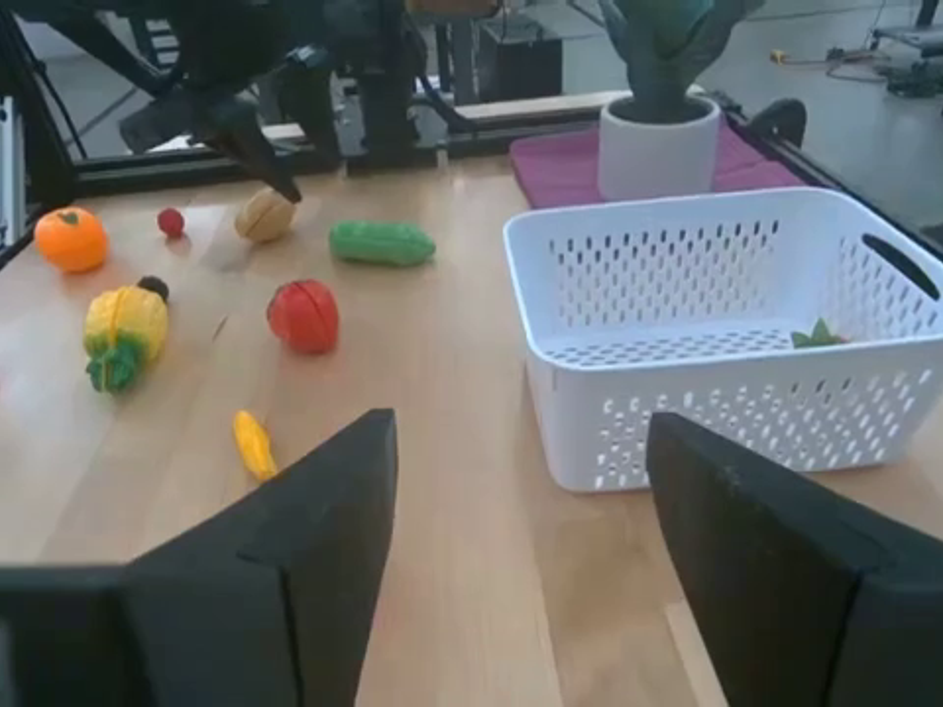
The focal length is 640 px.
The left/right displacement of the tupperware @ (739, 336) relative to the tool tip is 16 centimetres right.
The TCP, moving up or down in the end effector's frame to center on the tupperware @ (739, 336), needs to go 8 centimetres down.
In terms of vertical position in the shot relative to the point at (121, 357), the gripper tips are further down.
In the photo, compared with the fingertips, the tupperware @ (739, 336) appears higher.
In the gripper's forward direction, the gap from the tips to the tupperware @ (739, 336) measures 28 centimetres.
